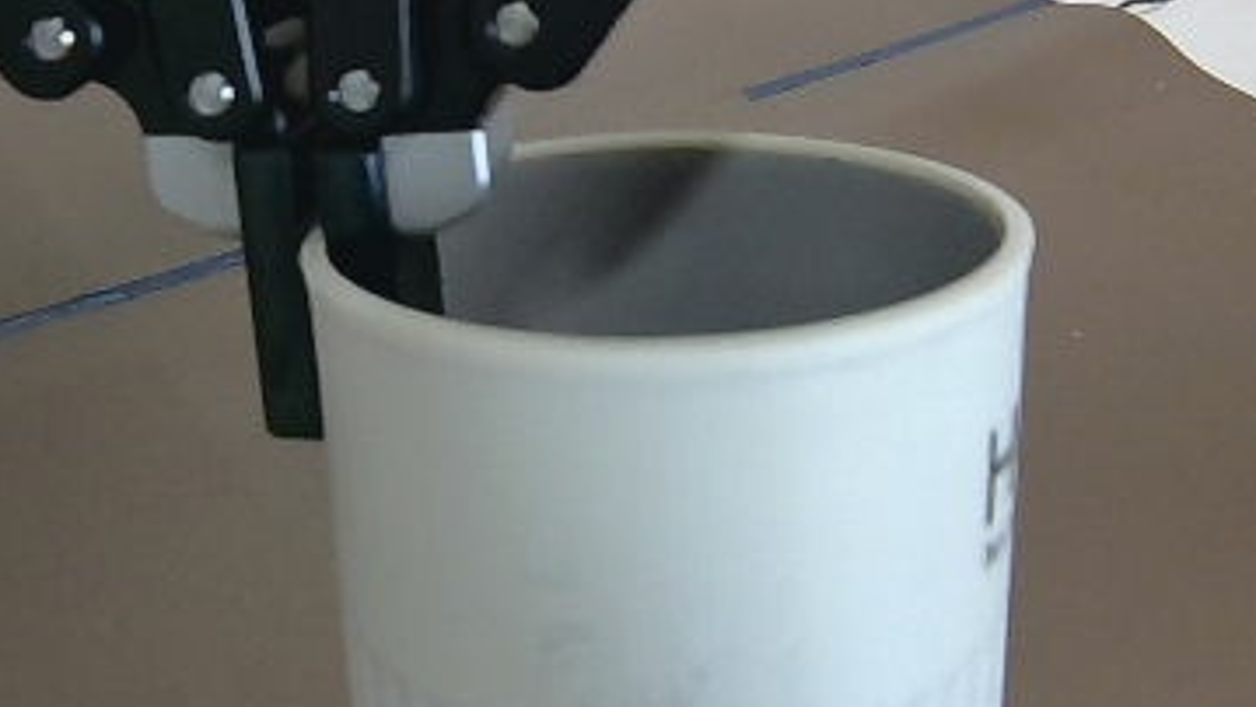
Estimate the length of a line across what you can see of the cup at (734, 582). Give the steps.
True span ≈ 7.5 cm
Edges: (341, 582), (1009, 582)
Span in the image = 1009 − 341 = 668 px
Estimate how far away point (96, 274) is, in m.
0.575
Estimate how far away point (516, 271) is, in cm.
22.4
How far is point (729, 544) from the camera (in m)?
0.159
